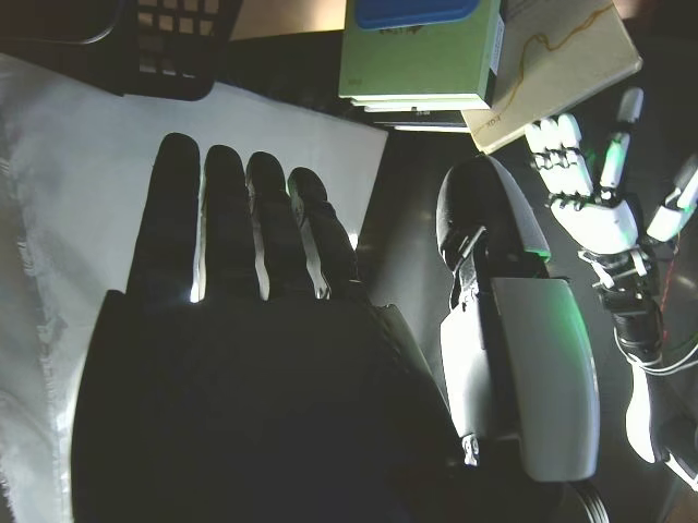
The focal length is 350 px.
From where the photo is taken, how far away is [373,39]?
27.0 centimetres

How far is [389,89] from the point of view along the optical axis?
26.7cm

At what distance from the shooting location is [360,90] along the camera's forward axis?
0.907 feet

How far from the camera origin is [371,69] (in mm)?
272
